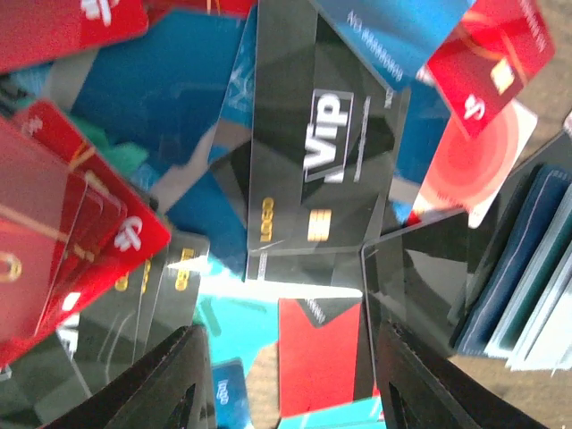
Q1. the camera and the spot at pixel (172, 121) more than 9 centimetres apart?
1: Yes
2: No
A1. 1

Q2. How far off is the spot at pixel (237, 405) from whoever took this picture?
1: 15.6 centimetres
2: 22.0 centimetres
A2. 1

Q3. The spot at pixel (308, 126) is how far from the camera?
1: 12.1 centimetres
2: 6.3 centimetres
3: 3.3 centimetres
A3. 1

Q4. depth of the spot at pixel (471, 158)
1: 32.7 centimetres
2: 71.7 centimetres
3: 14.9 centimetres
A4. 3

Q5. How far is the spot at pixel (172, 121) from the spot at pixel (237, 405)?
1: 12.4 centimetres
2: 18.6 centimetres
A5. 1

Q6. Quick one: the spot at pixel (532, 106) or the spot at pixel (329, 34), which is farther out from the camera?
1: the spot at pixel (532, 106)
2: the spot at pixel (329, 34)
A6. 1

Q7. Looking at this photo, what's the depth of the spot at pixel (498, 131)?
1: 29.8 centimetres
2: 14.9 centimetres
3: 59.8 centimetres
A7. 2

